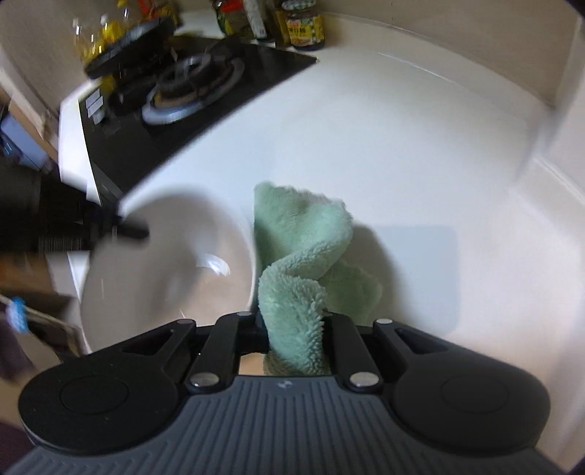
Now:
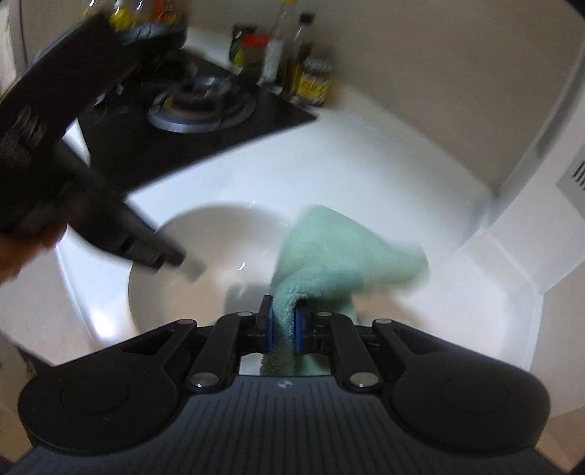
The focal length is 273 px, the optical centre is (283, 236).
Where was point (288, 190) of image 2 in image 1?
[277, 154]
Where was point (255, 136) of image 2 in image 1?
[244, 102]
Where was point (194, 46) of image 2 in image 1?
[191, 29]
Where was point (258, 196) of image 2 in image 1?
[243, 170]
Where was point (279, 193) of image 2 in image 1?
[267, 159]
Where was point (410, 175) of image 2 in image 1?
[437, 98]
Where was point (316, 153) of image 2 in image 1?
[313, 100]
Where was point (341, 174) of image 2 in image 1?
[344, 117]
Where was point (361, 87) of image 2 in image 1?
[359, 12]
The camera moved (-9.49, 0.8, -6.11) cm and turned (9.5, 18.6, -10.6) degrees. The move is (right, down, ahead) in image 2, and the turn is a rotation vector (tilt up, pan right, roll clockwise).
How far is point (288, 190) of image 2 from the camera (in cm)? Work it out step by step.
In image 1: (277, 154)
Lens distortion: small
With the camera's turn undone = (277, 154) rotated by (-9.5, -18.6, 10.6) degrees = (198, 191)
Shift in x = 198 - 288 = -90 px
Pixels from centre = 198 - 283 = -85 px
Depth = (focal length * move right - pixels from centre * move ahead) / shift = (273 * (-9.49) - (-85) * (-6.11)) / (-90) = (-2590.77 - 519.35) / (-90) = -3110.12 / (-90) = 34.6 cm
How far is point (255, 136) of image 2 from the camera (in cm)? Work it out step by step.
In image 1: (244, 102)
Lens distortion: too large to triangulate
Depth ~ 40.8 cm
